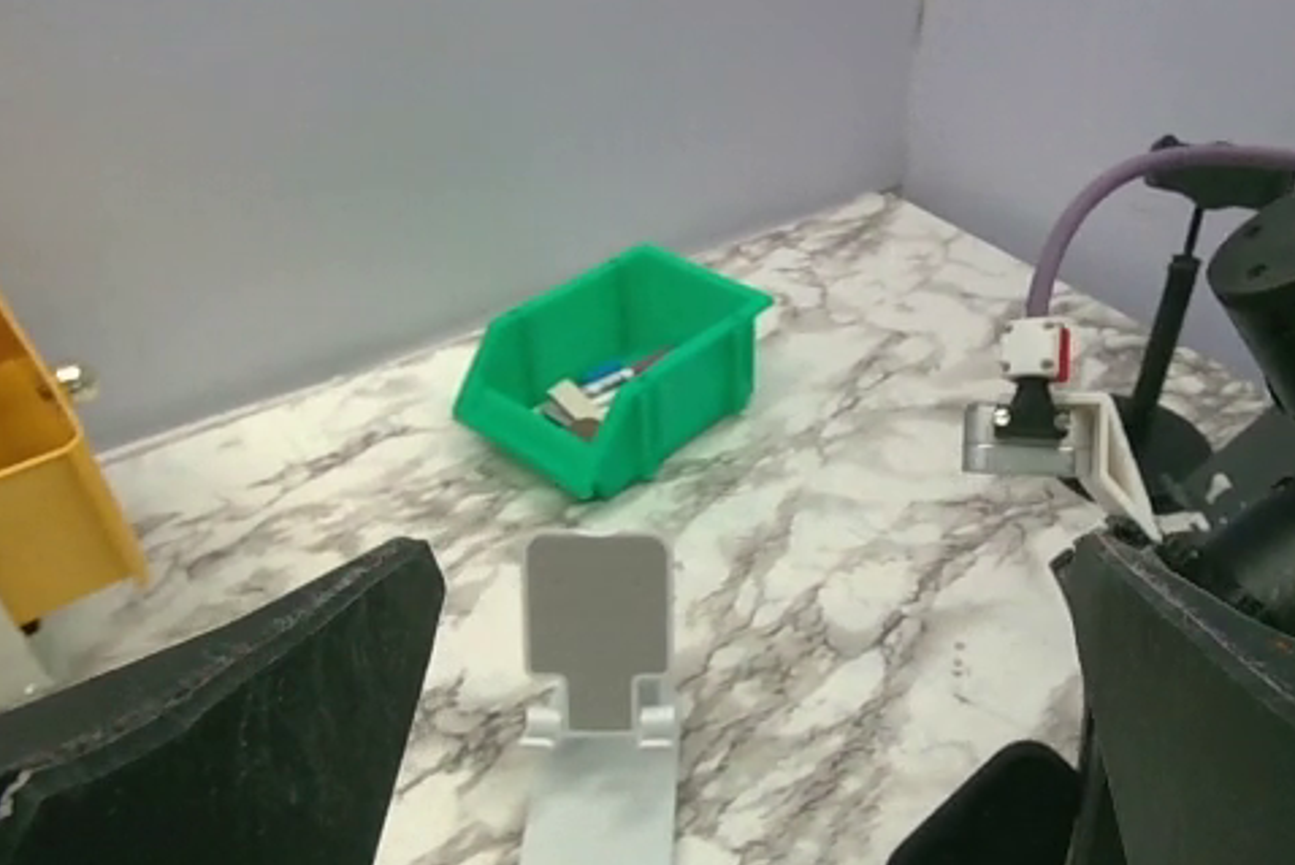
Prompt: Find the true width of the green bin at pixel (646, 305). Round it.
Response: about 16cm

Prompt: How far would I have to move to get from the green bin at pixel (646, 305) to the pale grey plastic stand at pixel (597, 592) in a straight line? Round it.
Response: about 34cm

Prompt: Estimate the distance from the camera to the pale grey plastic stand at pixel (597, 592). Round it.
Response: about 46cm

